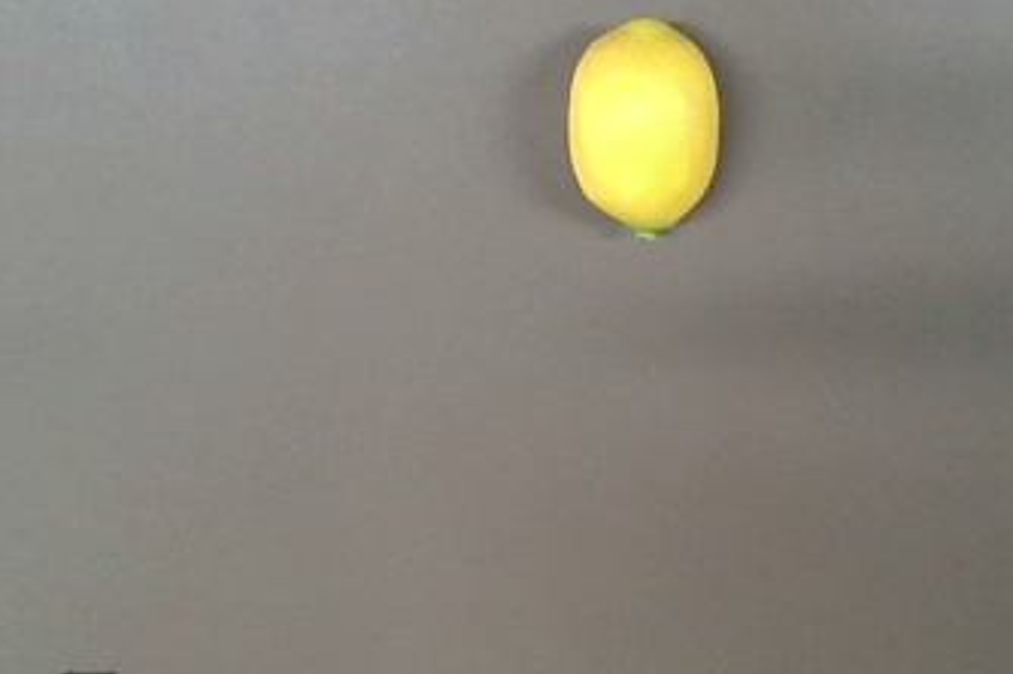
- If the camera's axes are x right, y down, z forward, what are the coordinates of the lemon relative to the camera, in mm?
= (40, -74, 464)
